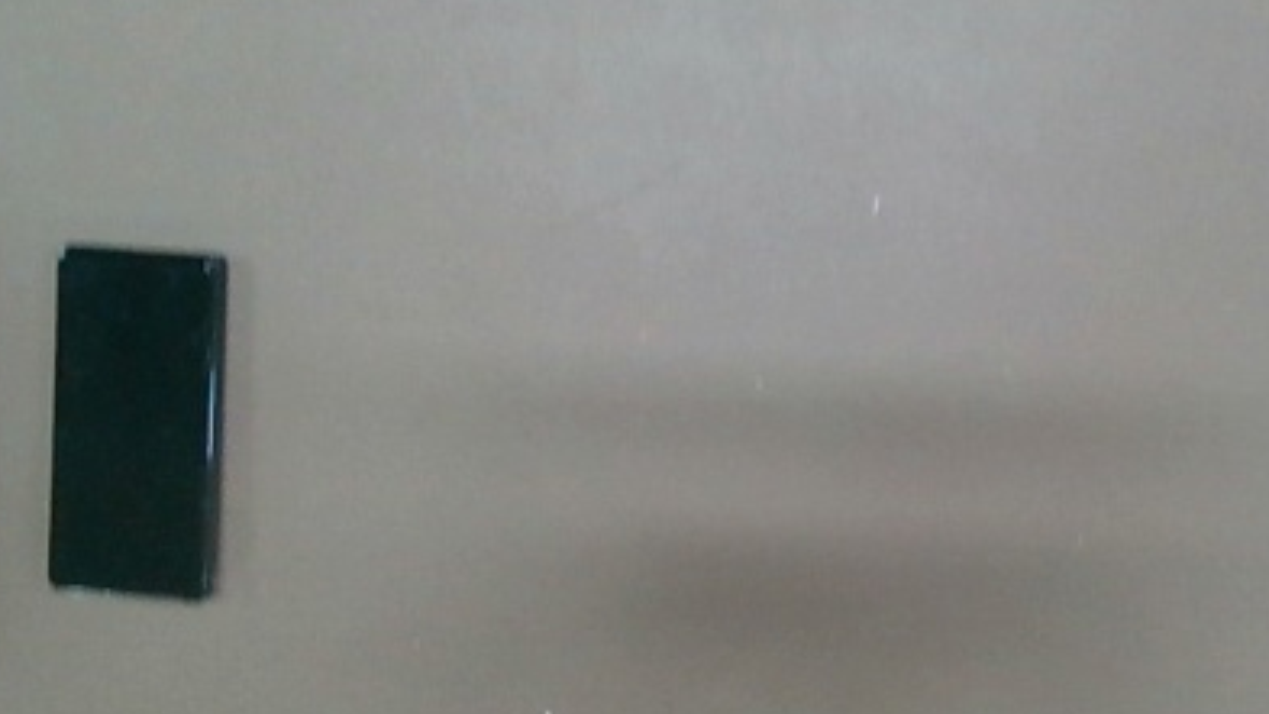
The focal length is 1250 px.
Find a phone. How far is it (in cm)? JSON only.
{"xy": [140, 311], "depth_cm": 55.5}
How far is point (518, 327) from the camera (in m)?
0.558
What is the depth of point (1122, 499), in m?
0.565
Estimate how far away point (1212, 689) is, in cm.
57.4
